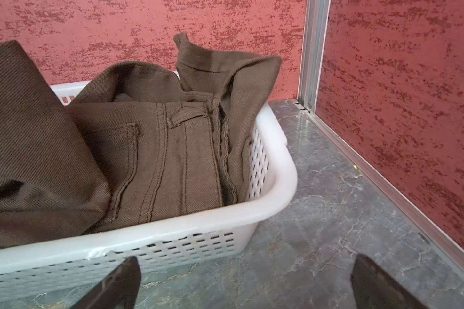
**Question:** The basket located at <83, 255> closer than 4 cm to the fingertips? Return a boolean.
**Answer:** False

